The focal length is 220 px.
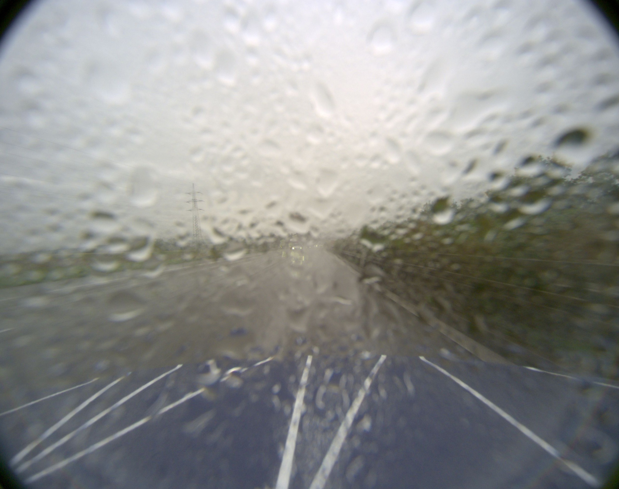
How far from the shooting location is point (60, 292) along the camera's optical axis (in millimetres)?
8758

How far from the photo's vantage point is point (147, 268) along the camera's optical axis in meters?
17.9

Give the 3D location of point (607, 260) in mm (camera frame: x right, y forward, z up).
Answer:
(4223, 3090, -186)

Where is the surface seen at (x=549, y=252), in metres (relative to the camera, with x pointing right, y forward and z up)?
(3.99, 3.63, -0.09)

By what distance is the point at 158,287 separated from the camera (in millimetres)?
9241

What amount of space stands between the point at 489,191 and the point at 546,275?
4191 centimetres

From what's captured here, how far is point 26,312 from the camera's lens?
19.8 feet

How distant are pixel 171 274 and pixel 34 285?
5.71 metres

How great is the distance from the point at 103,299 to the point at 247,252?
37.8 metres

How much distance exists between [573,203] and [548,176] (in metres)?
4.19

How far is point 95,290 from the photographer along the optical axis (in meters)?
9.05

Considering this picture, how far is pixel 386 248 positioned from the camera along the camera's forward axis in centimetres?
995

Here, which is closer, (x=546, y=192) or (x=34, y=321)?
(x=34, y=321)

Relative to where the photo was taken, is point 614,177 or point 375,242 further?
point 614,177

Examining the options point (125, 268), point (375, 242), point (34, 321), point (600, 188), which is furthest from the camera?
point (600, 188)

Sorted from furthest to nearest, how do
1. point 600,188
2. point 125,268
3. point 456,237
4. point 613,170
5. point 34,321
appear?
1. point 600,188
2. point 613,170
3. point 125,268
4. point 456,237
5. point 34,321

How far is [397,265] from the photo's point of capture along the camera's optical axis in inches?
331

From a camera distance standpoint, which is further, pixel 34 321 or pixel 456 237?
pixel 456 237

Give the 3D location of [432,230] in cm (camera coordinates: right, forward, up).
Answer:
(525, 940, 72)

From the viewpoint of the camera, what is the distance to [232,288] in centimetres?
854

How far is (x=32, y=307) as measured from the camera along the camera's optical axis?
657 centimetres

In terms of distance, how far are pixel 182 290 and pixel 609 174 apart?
122ft

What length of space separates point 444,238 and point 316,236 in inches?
283
